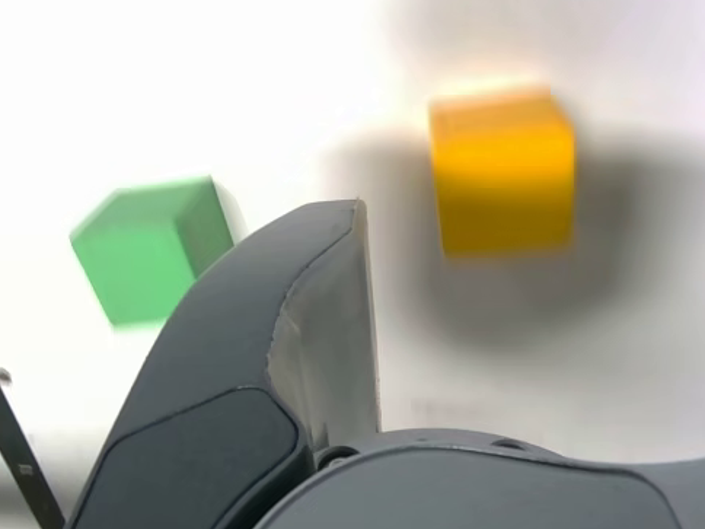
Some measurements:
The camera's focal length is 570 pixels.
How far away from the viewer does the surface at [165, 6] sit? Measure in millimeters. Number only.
186
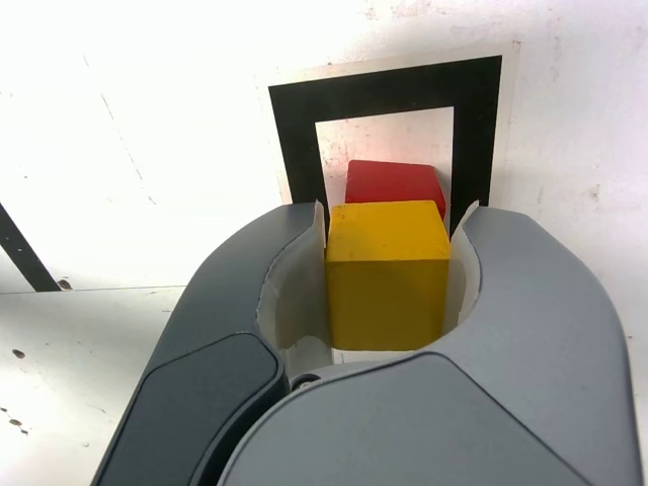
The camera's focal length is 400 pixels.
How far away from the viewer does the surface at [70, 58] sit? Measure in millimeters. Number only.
175
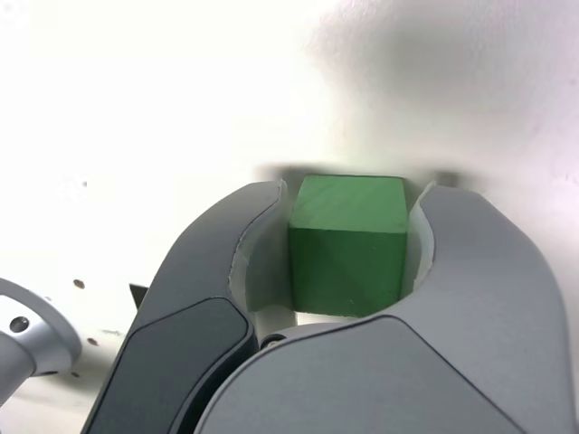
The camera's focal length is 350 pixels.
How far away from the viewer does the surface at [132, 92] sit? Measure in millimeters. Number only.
151
